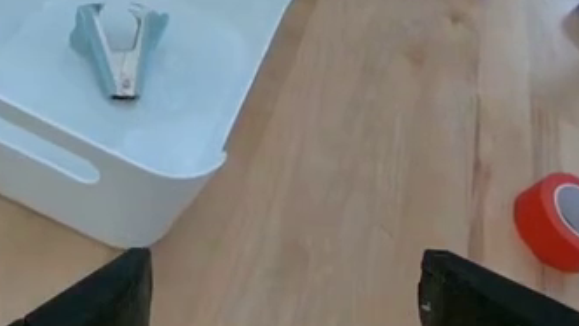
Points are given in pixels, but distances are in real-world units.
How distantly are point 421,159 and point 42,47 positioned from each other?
0.791ft

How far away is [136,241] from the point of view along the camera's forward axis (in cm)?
25.1

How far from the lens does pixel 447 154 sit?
15.37 inches

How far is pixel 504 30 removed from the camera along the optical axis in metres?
0.514

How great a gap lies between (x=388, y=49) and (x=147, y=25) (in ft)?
0.640

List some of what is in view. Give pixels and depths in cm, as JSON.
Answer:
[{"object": "metal staple remover", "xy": [124, 75], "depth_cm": 29.2}, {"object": "white plastic bin", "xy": [192, 7], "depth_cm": 36.3}]

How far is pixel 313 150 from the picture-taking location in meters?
0.342

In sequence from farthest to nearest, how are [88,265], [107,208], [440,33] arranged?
[440,33] > [88,265] > [107,208]

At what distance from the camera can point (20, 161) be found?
0.216 m

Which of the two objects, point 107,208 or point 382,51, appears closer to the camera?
point 107,208

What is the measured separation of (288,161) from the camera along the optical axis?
1.083 feet

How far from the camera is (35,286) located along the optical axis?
23.3 cm

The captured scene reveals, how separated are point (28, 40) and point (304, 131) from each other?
0.167 m

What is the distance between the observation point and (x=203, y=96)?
326 millimetres

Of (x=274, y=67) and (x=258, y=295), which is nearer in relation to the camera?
(x=258, y=295)

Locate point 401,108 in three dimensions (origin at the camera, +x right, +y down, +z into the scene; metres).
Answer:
(0.075, -0.037, 0.398)

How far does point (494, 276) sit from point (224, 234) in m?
0.202

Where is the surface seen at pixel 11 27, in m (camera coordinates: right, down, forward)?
(-0.150, -0.073, 0.290)
